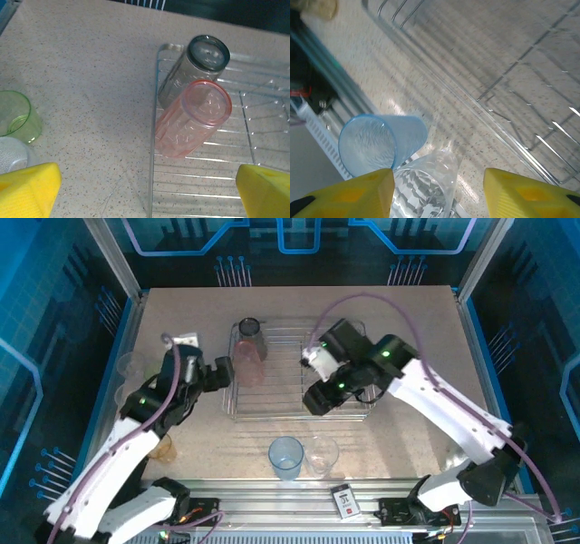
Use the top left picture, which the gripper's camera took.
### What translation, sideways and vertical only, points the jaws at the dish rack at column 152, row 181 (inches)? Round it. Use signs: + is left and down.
(+0, +7)

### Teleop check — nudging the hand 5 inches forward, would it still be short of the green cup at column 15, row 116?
yes

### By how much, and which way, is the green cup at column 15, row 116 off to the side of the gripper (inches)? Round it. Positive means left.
+9

